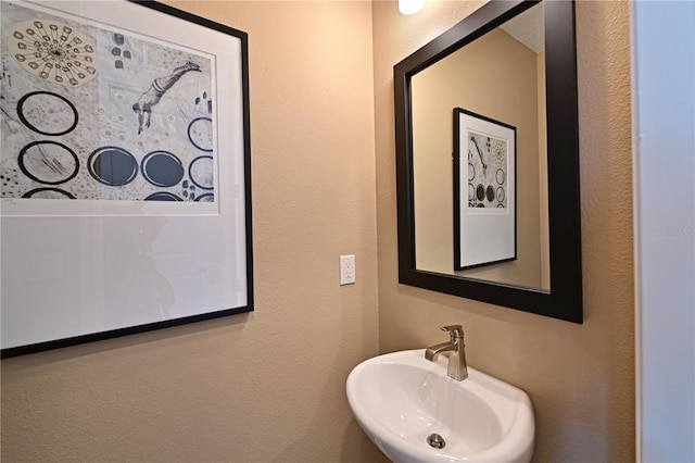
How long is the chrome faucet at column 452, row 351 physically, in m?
0.150 metres

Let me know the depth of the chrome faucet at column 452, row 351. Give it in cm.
96.0 centimetres

